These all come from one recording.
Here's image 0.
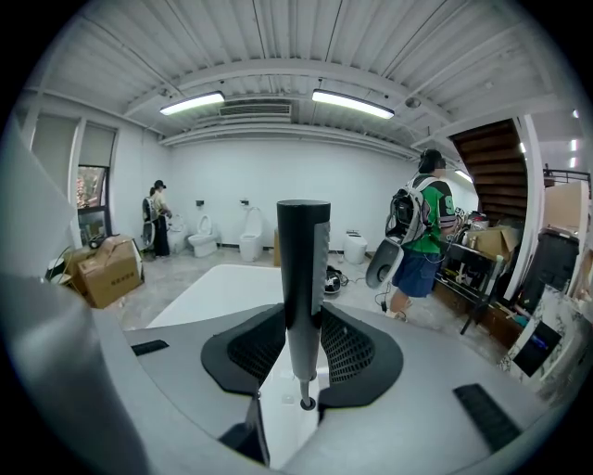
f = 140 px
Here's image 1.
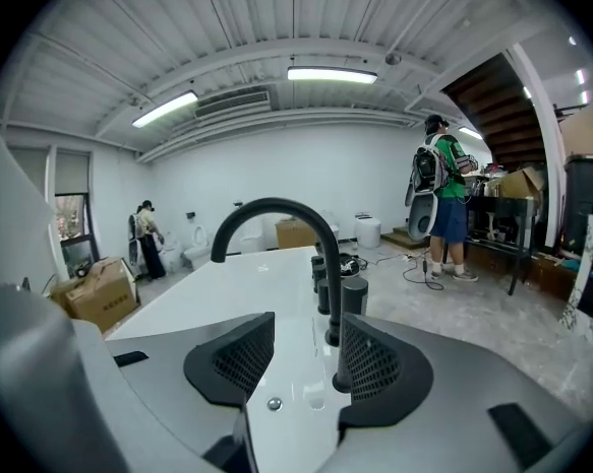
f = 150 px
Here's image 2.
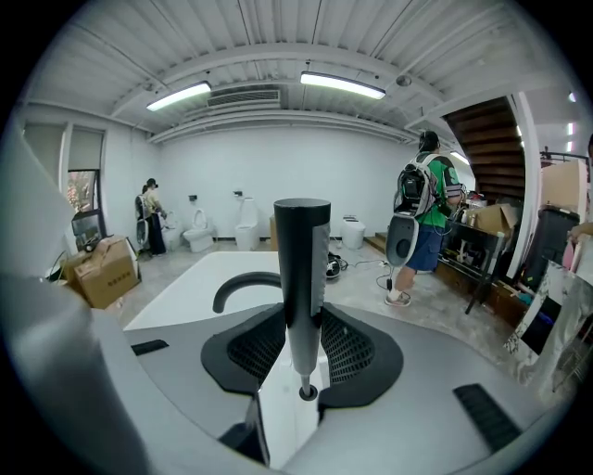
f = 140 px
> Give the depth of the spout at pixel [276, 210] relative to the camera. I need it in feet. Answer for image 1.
Approximately 0.7 ft.
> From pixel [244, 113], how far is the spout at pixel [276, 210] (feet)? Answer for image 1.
It's about 9.7 ft.
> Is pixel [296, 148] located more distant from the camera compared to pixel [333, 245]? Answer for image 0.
no
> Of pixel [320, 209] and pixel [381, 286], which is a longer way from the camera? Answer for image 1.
It's pixel [320, 209].
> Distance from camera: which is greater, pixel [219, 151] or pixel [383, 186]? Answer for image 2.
Pixel [383, 186] is further.
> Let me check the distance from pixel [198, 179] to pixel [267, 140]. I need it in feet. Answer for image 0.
roughly 6.1 ft
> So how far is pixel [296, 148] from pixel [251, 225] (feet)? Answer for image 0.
Estimated: 6.3 ft.
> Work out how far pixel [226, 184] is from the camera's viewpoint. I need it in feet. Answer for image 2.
Looks like 8.9 ft.
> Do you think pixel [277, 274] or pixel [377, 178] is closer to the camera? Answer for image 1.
Pixel [277, 274], it seems.
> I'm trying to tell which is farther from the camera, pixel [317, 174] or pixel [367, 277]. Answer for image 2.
It would be pixel [317, 174].
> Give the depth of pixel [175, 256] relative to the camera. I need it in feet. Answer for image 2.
The camera is 7.0 ft from pixel [175, 256].
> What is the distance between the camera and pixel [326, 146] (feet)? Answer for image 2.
It's 8.8 ft away.
